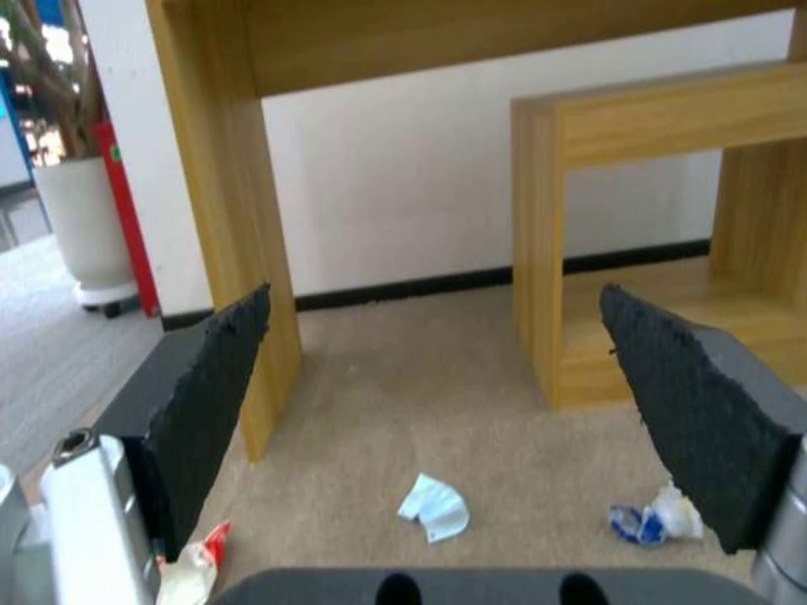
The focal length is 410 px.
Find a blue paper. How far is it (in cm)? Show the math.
Pixel: (435, 508)
Opposite edges: (407, 494), (464, 529)
Size in the image = sqrt((464 - 407)^2 + (529 - 494)^2) = 67 px
True size: about 11.1 cm
Depth = focal length * true size / size in the image = 410 * 11.1 / 67 = 67.9 cm
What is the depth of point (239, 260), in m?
0.842
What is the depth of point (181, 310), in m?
1.460
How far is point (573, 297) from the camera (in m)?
1.058
